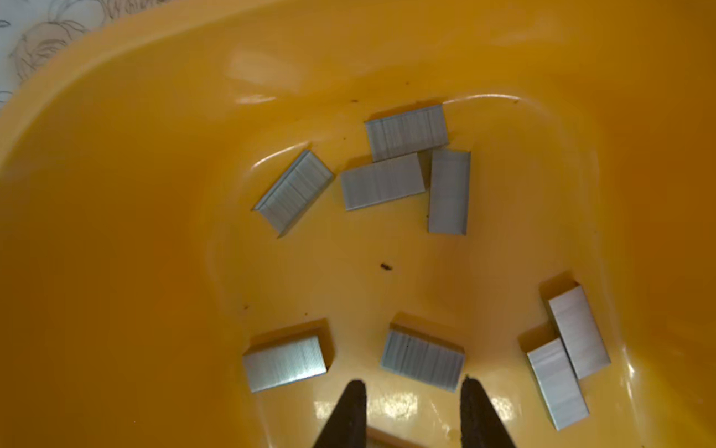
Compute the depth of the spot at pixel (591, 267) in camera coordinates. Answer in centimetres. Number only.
11.8
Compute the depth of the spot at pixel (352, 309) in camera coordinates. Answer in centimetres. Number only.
13.0
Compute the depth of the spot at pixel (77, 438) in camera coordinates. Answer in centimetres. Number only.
9.5
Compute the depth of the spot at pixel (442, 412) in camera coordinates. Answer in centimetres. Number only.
13.0
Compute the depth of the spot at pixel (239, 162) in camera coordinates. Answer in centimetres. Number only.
12.7
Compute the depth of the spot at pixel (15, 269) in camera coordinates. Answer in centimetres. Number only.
8.4
